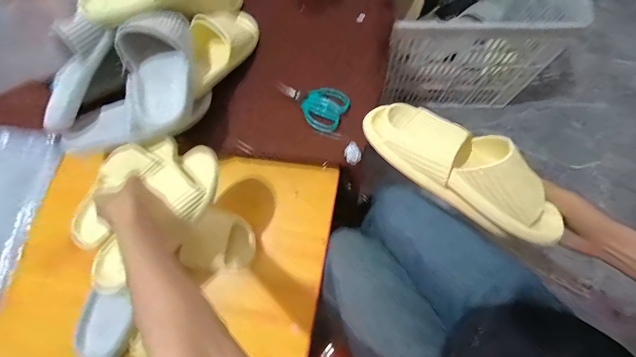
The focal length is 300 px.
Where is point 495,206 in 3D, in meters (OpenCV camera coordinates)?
(0.206, 0.032, 0.348)

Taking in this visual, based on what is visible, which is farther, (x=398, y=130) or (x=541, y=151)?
(x=541, y=151)

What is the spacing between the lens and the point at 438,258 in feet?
1.632

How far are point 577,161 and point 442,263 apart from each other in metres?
1.029

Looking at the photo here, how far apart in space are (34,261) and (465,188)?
77.5cm

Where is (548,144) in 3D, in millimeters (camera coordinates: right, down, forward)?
(873, -129, 1134)

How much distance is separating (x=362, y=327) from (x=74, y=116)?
63.5 centimetres

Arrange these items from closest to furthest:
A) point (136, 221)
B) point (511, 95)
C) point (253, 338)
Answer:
point (136, 221)
point (253, 338)
point (511, 95)

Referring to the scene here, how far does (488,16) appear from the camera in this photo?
3.592 feet

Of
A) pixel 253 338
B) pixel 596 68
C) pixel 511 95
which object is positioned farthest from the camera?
pixel 596 68

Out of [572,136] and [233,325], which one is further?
[572,136]

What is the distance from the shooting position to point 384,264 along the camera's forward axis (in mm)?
540

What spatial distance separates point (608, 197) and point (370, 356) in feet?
3.818

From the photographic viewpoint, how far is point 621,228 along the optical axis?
0.355 m

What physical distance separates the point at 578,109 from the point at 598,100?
0.241m

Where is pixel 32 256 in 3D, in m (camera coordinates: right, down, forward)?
(-0.557, 0.152, 0.585)

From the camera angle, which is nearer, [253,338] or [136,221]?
[136,221]

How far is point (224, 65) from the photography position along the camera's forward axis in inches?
23.23

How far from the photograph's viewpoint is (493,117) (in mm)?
1192

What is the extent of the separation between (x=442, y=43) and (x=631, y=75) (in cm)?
97.8

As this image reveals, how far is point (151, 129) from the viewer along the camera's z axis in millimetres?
506

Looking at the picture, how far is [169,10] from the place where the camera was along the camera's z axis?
580mm

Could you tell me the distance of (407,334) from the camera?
0.451 m
